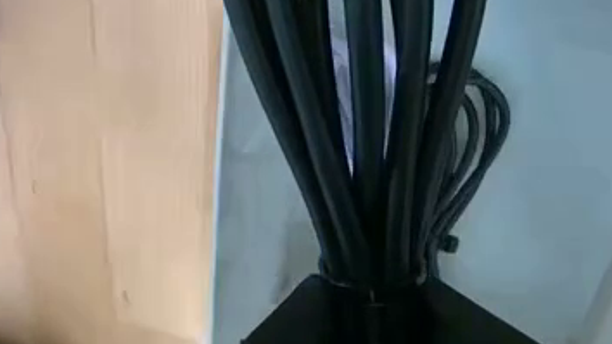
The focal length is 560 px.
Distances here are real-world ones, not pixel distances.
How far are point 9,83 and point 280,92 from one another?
0.203 meters

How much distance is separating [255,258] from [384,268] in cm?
16.8

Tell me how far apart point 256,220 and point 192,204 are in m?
0.031

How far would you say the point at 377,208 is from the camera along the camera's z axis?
0.091m

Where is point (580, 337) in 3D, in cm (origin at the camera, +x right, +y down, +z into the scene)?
(11.8, 7.2, 23.6)

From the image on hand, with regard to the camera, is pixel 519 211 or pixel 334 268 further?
pixel 519 211

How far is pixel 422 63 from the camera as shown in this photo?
0.086m

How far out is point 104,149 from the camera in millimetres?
250

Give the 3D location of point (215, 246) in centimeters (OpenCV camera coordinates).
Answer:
(-4.2, 3.4, 25.6)

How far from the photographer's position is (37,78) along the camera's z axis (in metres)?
0.243

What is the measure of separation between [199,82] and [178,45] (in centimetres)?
1.6

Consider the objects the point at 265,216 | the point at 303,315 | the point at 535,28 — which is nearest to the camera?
the point at 303,315

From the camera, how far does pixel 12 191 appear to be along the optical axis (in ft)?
0.866

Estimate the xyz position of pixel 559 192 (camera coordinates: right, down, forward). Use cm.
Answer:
(9.8, 0.8, 21.5)

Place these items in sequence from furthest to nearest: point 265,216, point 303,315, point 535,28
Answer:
point 265,216 → point 535,28 → point 303,315

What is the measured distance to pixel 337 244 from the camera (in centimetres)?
9.1

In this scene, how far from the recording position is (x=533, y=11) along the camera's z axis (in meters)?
0.193

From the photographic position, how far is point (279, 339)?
75mm

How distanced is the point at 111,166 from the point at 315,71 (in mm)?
190

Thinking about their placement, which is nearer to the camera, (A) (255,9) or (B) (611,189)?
(A) (255,9)

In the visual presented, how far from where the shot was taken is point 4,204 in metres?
0.268

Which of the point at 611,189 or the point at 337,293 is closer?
the point at 337,293

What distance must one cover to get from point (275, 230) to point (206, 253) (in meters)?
0.037
